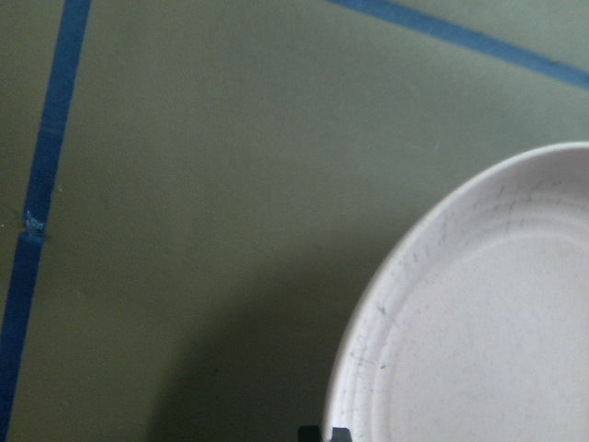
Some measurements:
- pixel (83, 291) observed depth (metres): 0.189
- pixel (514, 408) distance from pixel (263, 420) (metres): 0.120
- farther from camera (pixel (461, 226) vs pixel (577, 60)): pixel (577, 60)
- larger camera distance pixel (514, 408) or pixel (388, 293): pixel (514, 408)
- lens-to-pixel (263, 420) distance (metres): 0.211
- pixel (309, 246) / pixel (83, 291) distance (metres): 0.105
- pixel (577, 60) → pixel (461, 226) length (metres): 0.139
